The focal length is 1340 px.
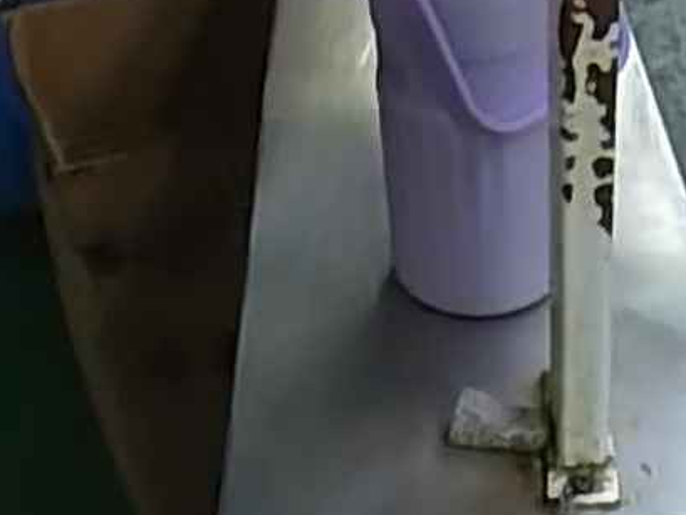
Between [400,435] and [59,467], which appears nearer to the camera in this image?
[400,435]

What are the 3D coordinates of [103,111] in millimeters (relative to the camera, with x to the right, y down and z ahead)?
(-213, -132, 1224)

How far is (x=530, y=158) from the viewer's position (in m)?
0.574

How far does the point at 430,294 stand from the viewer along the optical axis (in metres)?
0.671

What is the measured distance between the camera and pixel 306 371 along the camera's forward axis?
0.660m

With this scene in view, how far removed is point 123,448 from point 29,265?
0.485 m

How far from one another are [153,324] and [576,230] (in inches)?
31.08

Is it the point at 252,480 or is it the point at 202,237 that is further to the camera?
the point at 202,237

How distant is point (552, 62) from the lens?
55.1cm

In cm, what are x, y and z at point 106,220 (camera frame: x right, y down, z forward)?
(-20.2, -3.2, 117.9)

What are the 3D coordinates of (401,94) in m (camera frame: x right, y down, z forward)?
(0.026, -0.072, 0.592)

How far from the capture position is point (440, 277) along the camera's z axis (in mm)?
660

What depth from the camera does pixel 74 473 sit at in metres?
1.920

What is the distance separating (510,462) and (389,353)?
10.2 centimetres

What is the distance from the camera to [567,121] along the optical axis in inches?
17.96

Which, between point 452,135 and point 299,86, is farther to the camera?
point 299,86

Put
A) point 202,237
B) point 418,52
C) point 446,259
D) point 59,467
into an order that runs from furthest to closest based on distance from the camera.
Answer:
point 59,467 → point 202,237 → point 446,259 → point 418,52

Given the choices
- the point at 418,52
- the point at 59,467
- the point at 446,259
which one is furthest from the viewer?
the point at 59,467

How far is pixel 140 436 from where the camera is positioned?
53.51 inches

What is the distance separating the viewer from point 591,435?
0.560 metres

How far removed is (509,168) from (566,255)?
87mm

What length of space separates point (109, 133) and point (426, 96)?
641 millimetres

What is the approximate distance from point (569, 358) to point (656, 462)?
0.069 m
